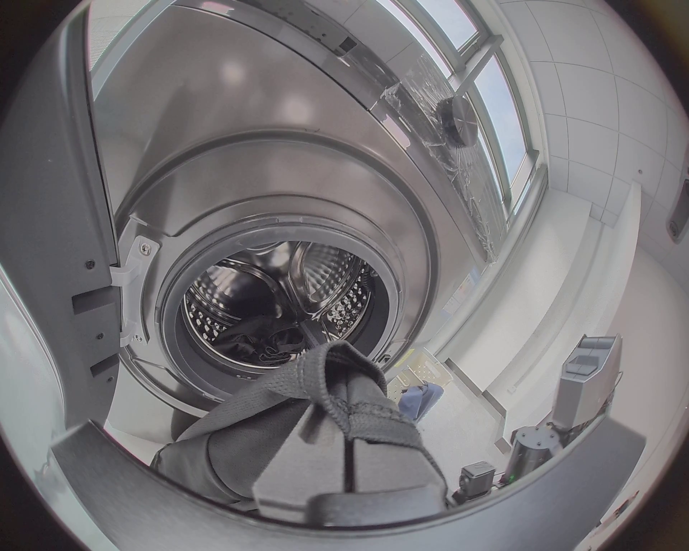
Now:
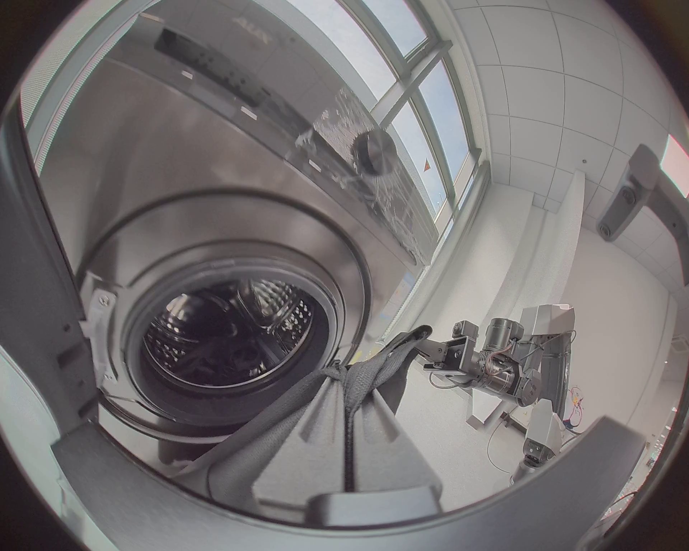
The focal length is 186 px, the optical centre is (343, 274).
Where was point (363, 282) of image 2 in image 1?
[431, 269]
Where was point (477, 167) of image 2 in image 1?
[535, 170]
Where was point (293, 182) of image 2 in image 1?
[375, 137]
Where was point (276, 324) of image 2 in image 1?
[322, 312]
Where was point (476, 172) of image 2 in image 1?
[533, 175]
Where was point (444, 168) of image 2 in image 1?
[501, 168]
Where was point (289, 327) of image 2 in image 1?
[335, 317]
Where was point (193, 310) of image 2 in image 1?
[240, 288]
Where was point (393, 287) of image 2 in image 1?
[458, 280]
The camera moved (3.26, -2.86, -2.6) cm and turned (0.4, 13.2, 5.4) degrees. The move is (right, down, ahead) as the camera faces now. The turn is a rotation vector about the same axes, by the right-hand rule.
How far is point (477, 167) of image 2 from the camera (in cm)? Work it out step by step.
In image 1: (535, 170)
Lens distortion: too large to triangulate
Depth ~ 195.5 cm
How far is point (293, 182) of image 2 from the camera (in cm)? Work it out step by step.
In image 1: (375, 137)
Lens distortion: too large to triangulate
Depth ~ 16.6 cm
